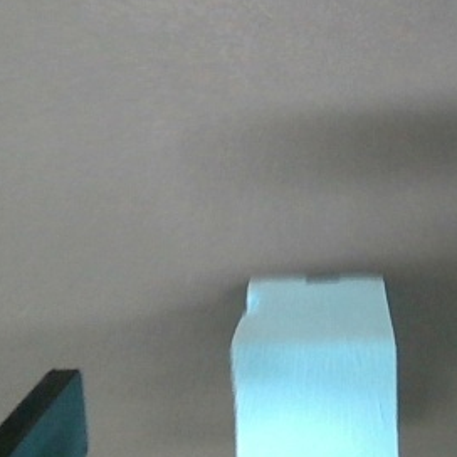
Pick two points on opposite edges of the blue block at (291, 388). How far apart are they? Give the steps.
True size ≈ 5.6 cm
Edges: (234, 390), (397, 387)
Apparent size = sqrt((397 - 234)^2 + (390 - 387)^2) = 163 px
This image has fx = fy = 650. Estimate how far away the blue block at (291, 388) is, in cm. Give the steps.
Depth = focal length * true size / apparent size = 650 * 5.6 / 163 = 22.3 cm
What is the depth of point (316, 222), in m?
0.278
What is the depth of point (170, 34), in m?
0.264
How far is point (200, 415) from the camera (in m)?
0.293
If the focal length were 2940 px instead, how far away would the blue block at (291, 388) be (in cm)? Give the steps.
Depth = focal length * true size / apparent size = 2940 * 5.6 / 163 = 101.0 cm
